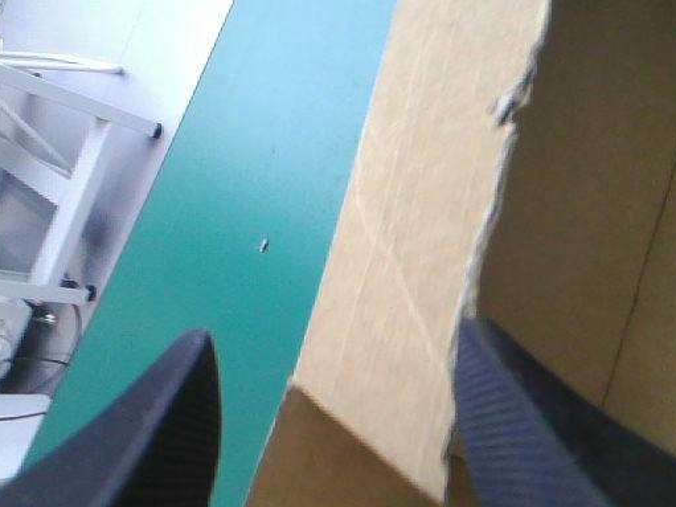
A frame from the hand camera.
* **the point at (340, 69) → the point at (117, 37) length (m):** 2.08
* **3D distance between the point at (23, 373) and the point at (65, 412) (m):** 2.03
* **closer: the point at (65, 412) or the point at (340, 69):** point at (340, 69)
